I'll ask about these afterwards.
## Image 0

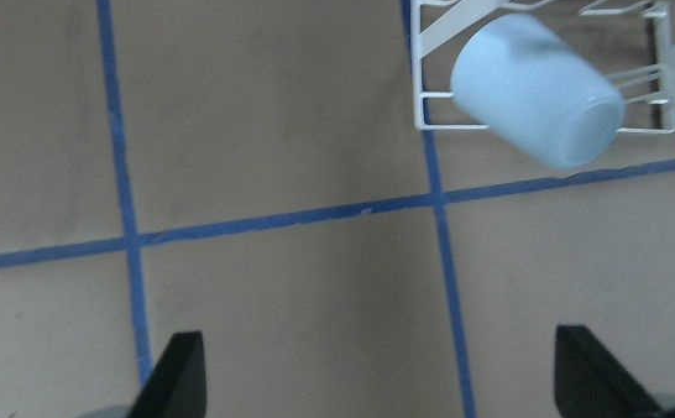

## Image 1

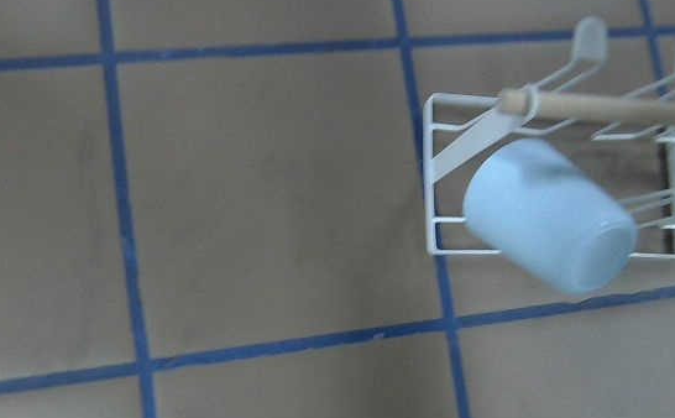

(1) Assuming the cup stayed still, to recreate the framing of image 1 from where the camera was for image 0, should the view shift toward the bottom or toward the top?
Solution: Toward the top
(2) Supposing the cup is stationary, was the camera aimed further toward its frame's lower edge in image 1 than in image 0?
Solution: No
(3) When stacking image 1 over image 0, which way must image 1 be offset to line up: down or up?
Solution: Up
